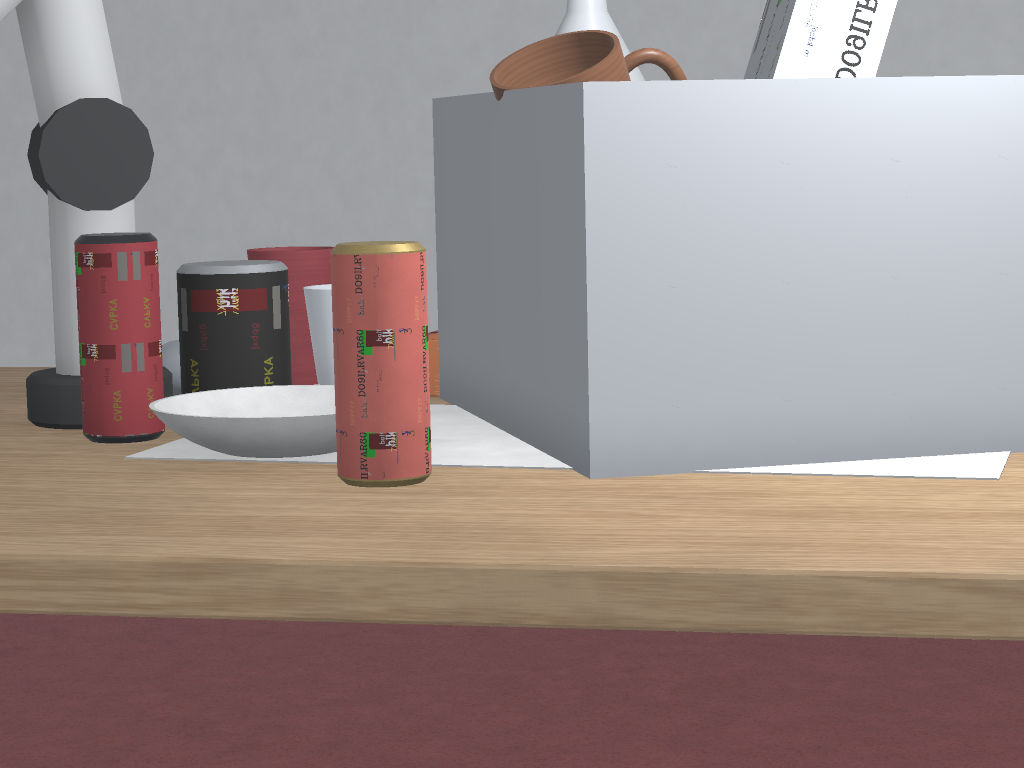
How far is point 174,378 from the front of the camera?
5.252 feet

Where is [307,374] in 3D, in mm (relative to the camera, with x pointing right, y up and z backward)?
(-154, 7, -1599)

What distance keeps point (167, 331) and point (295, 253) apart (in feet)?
15.649

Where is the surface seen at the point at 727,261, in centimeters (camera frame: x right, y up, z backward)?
(12.1, 6.9, -119.2)

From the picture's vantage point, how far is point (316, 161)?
5935 mm

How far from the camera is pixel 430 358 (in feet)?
5.178

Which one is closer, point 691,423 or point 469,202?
point 691,423

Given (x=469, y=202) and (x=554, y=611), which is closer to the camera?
(x=554, y=611)

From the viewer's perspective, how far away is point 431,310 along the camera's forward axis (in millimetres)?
5798

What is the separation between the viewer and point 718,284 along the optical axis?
119.2 cm

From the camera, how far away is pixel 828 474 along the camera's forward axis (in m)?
1.178

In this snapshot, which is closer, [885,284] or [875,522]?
[875,522]

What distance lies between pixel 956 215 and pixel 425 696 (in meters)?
2.101

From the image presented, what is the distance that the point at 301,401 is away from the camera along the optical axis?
1.390 meters

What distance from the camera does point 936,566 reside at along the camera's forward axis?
0.929m

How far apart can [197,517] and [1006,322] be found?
1.590ft

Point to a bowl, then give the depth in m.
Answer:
(255,430), 1.245 m

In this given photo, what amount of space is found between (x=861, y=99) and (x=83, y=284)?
1.670ft
